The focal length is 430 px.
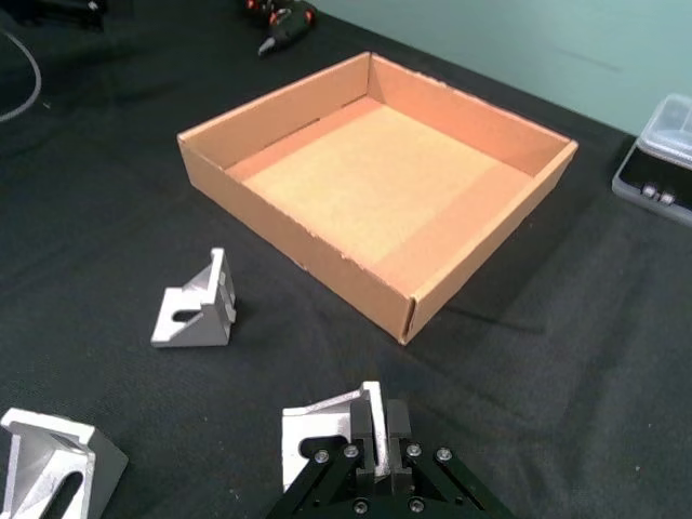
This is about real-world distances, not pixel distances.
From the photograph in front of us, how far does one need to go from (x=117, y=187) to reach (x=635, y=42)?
0.664 m

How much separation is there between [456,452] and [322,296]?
0.109 m

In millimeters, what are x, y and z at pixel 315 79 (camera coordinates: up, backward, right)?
(150, -351, -25)

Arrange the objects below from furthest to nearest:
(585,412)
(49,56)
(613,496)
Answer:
(49,56) → (585,412) → (613,496)

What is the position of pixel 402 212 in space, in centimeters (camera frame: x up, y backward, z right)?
(3.4, -30.2, 4.1)

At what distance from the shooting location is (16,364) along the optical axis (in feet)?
0.705

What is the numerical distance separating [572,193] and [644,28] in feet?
1.314

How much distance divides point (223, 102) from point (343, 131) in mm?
120

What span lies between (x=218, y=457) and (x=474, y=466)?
0.382 feet

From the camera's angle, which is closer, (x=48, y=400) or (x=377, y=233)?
(x=48, y=400)

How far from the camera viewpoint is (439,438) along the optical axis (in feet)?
0.664

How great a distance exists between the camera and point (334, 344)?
0.761ft

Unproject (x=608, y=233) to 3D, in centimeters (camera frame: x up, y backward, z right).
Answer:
(2.0, -30.4, 19.0)

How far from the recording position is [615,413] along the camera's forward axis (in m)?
0.215

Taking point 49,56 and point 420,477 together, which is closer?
point 420,477

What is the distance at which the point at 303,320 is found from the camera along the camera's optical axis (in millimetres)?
241

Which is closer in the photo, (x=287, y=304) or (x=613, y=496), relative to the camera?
(x=613, y=496)

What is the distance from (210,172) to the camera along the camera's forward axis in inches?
11.04

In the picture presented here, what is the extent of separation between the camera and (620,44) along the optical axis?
585mm

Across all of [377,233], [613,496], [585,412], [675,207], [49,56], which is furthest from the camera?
[49,56]

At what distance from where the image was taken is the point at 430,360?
229mm

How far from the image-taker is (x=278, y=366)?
0.222 m

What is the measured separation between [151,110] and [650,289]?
414 mm
